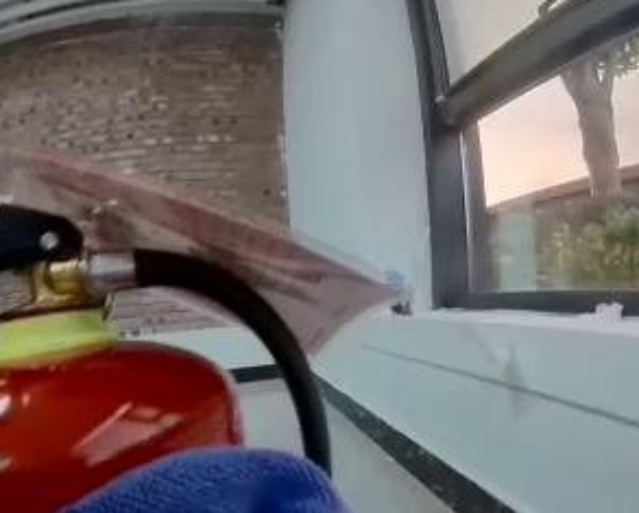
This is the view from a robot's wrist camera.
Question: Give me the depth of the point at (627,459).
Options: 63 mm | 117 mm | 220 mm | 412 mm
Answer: 220 mm

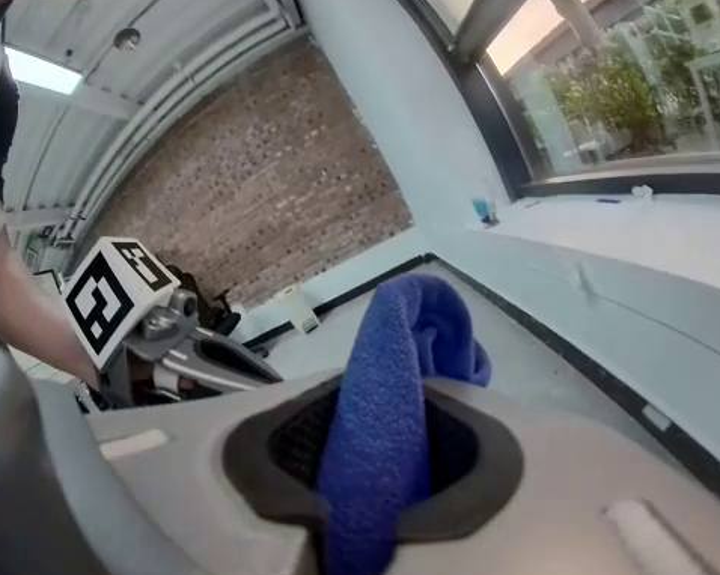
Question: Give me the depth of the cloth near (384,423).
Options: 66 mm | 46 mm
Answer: 66 mm

